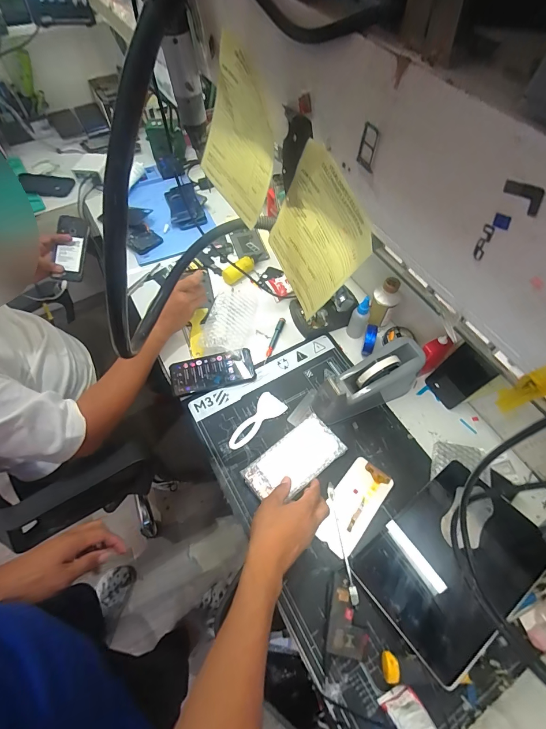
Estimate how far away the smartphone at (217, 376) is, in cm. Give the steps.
Edge pixels: (170, 382), (253, 364)
True size across the view ≈ 17.1 cm
Size in pixels = √((253 − 170)² + (382 − 364)²) = 85 px
Focal length ≈ 340 px
Distance = focal length × true size / size in pixels = 340 × 17.1 / 85 = 68.4 cm
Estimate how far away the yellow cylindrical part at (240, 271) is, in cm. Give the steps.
Edge pixels: (224, 281), (253, 259)
True size across the view ≈ 8.6 cm
Size in pixels = √((253 − 224)² + (281 − 259)²) = 36 px
Distance = focal length × true size / size in pixels = 340 × 8.6 / 36 = 81.2 cm
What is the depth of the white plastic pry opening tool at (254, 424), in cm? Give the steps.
Edge pixels: (274, 396), (233, 450)
True size across the view ≈ 12.6 cm
Size in pixels = √((274 − 233)² + (450 − 396)²) = 68 px
Distance = focal length × true size / size in pixels = 340 × 12.6 / 68 = 63.0 cm
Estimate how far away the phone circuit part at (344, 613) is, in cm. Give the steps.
Edge pixels: (343, 573), (334, 656)
True size across the view ≈ 12.0 cm
Size in pixels = √((343 − 334)² + (656 − 573)²) = 83 px
Distance = focal length × true size / size in pixels = 340 × 12.0 / 83 = 49.2 cm
